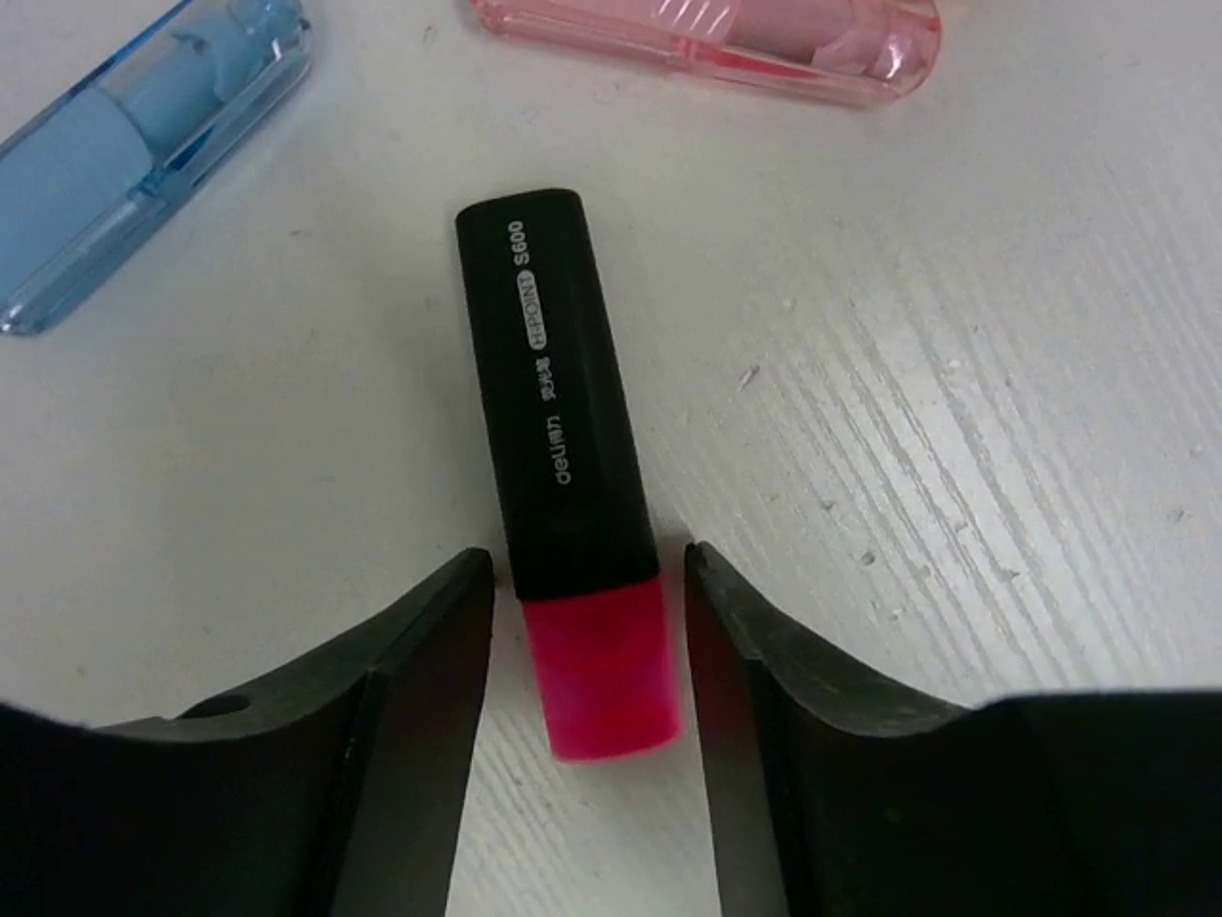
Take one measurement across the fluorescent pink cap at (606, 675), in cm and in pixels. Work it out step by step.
Physical size ≈ 3.3 cm
Edges: (592, 594), (621, 756)
Size in pixels = √((621 - 592)² + (756 - 594)²) = 165 px
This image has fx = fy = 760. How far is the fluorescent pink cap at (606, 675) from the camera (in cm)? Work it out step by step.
Depth = focal length · physical size / size in pixels = 760 · 3.3 / 165 = 15.2 cm
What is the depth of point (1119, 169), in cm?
14.2
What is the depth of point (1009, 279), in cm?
14.5
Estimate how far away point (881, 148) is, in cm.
14.3
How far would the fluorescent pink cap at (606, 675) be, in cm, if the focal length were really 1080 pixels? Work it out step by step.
Depth = focal length · physical size / size in pixels = 1080 · 3.3 / 165 = 21.6 cm
